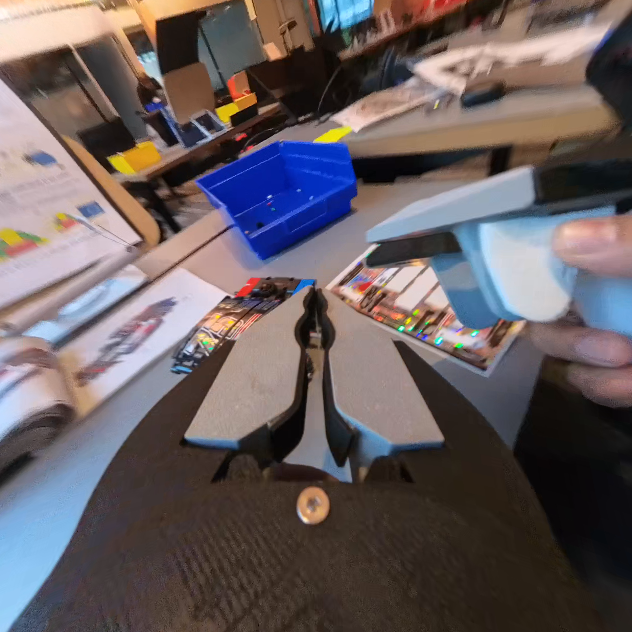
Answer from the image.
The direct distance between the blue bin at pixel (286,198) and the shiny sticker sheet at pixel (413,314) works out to 47.5cm.
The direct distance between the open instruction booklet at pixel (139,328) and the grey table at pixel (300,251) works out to 27.3cm.
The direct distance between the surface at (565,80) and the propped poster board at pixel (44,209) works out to 77.7cm.
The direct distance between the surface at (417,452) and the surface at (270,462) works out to 3.8cm.
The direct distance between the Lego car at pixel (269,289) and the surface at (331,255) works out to 14.9cm.
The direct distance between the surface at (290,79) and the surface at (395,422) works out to 100.5cm.
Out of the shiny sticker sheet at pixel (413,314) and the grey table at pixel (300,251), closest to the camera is the shiny sticker sheet.
